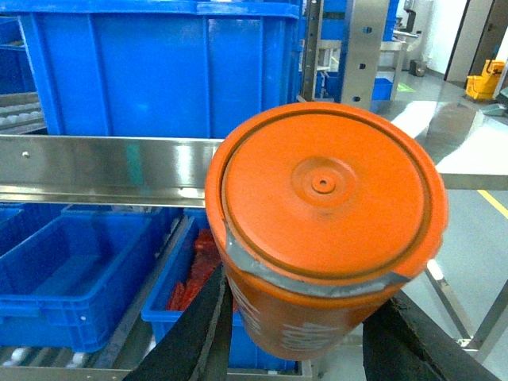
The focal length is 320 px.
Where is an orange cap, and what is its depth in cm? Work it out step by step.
Position in the image: (325, 226)
Opposite edges: (237, 128), (386, 301)
Size in the image = √((386 - 237)² + (301 - 128)²) = 228 px
True size ≈ 4.6 cm
Distance = focal length × true size / size in the image = 320 × 4.6 / 228 = 6.5 cm
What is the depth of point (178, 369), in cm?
6.2
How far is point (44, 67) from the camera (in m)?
0.38
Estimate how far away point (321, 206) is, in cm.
6.2
